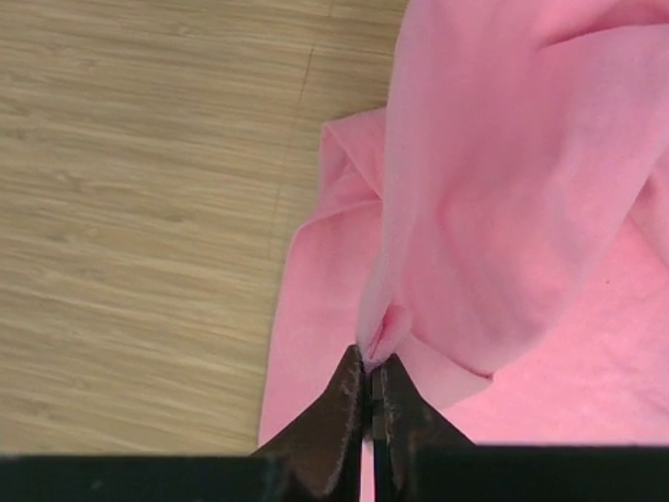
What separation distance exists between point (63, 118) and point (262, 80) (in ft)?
0.36

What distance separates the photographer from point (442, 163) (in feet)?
0.78

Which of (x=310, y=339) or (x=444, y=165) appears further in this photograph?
(x=310, y=339)

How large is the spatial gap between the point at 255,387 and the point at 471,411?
4.60 inches

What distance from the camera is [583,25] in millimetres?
222

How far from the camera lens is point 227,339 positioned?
0.31 meters

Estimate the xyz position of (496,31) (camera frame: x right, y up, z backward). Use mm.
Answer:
(64, 86, -226)

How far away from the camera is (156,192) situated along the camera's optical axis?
301 mm

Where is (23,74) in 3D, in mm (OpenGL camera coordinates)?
(-155, 87, -305)

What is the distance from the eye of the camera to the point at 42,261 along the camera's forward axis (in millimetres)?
328

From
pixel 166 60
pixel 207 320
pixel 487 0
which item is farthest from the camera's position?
pixel 207 320

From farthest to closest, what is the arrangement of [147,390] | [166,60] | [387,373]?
[147,390] → [166,60] → [387,373]

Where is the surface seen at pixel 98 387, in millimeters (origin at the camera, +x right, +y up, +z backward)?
(-136, -80, -338)

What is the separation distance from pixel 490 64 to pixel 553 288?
0.307 feet

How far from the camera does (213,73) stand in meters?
0.28

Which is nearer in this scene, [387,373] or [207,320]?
[387,373]

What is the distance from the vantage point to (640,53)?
205 mm

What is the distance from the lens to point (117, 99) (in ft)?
0.97

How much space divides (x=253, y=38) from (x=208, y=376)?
0.574ft

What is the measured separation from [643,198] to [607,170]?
0.04 metres

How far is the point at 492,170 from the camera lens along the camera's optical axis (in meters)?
0.23

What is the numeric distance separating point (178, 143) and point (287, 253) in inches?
2.98

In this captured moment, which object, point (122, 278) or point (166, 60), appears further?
point (122, 278)
